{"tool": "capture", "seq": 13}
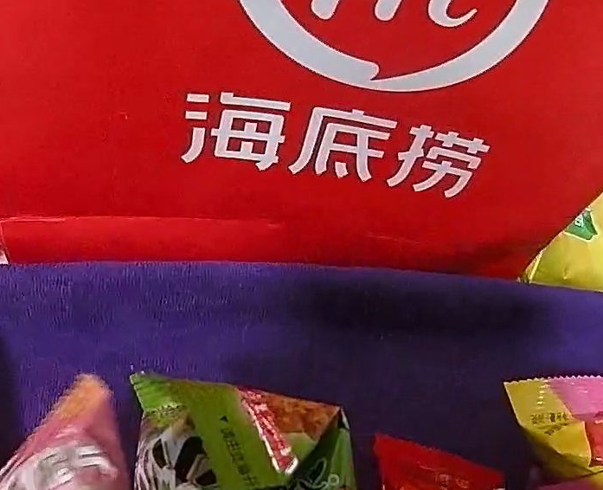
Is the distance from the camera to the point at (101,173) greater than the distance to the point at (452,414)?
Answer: no
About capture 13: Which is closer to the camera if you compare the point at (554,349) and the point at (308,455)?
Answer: point at (308,455)
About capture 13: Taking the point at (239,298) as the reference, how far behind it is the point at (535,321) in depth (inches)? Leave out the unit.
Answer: 1.5
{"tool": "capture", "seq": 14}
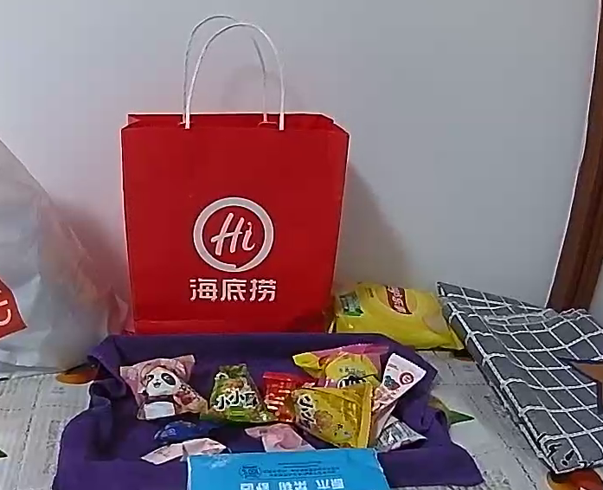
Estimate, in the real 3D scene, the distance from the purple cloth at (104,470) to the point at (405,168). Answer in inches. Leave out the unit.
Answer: 21.4
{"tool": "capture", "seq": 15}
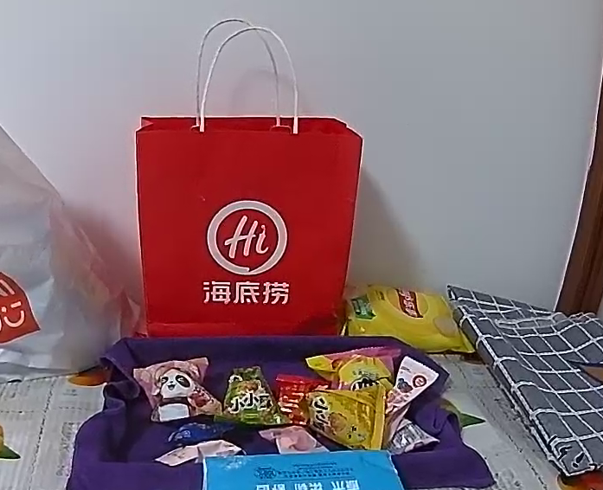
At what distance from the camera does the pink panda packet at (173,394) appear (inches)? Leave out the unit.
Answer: 18.7
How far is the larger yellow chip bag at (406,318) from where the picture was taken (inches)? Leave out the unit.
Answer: 26.6
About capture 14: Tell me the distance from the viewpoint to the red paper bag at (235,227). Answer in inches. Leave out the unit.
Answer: 22.2
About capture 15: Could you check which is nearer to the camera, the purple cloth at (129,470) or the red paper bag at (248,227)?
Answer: purple cloth
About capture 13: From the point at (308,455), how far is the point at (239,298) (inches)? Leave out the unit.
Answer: 4.3
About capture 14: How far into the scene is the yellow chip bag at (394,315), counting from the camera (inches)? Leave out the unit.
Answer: 26.6
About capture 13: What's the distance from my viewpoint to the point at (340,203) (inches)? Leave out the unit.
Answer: 7.2
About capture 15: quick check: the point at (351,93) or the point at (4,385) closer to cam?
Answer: point at (4,385)
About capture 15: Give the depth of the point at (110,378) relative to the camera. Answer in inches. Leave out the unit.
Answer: 20.8
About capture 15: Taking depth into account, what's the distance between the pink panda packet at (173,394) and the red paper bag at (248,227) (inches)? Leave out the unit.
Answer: 7.6
